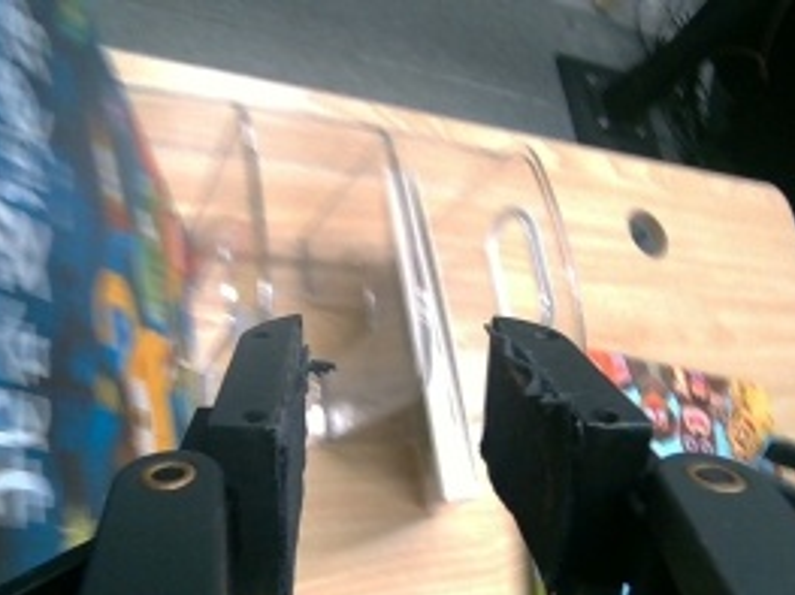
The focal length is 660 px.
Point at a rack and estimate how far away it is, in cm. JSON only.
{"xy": [418, 258], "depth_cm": 33.1}
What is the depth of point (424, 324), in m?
0.321
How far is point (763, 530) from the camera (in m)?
0.062
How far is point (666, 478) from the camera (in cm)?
7.1
